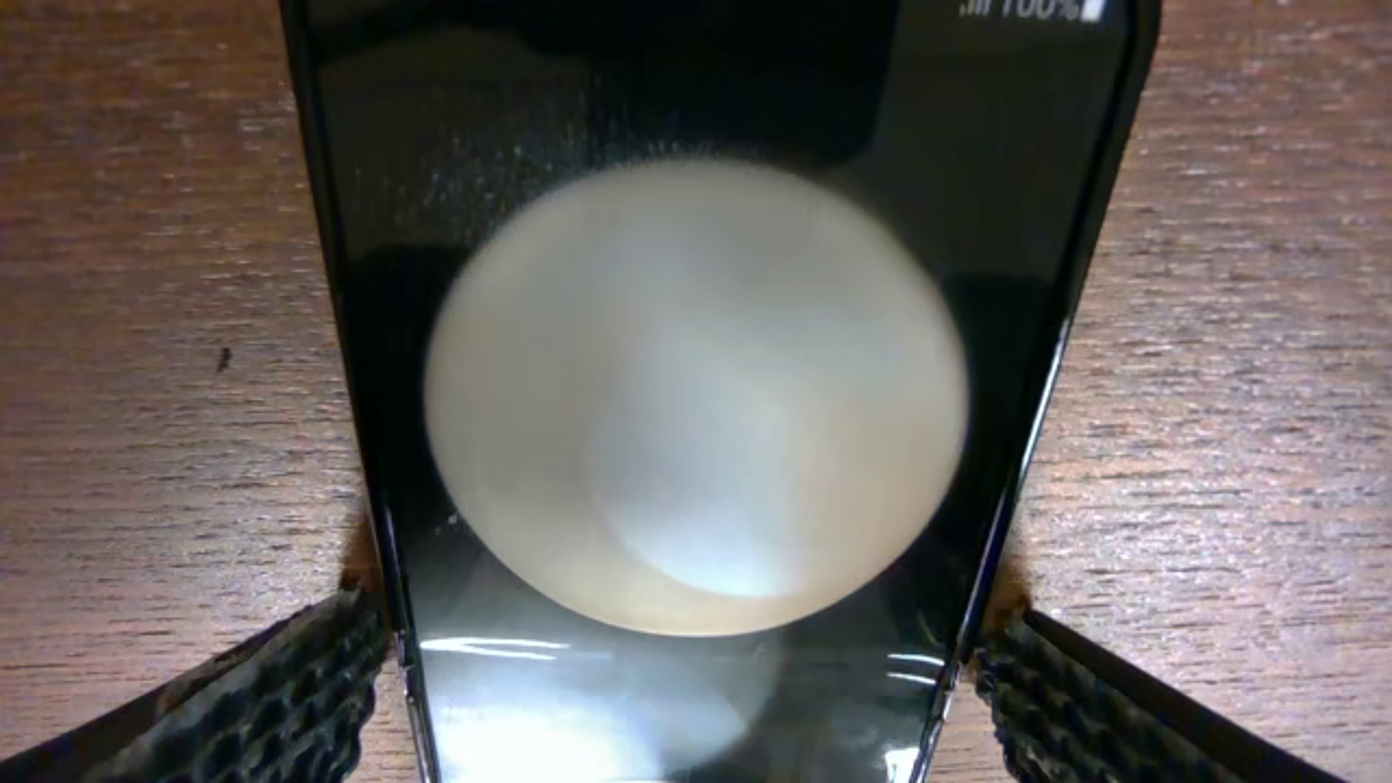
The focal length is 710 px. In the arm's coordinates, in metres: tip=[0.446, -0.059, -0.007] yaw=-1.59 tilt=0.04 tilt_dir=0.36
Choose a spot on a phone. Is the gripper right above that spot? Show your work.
Phone: at (949, 105)
Spot straight below the gripper: (690, 642)
Error right in the picture: about 0.023 m
Error up in the picture: about 0.067 m
Picture right, in the arm's axes = (cos(yaw), sin(yaw)) = (cos(-1.59), sin(-1.59)) = (-0.019, -1.000)
Picture up, in the arm's axes = (-sin(yaw), cos(yaw)) = (1.000, -0.019)
Move = error right * picture right + error up * picture up = 0.023 * (-0.019, -1.000) + 0.067 * (1.000, -0.019) = (0.067, -0.024) m
Target = tip + move = (0.446, -0.059) + (0.067, -0.024) = (0.513, -0.083) m
Distance to move = sqrt(0.067^2 + (-0.024)^2) = 0.071 m
Lined up (within 0.02 m)? 0.071 >= 0.02, so no
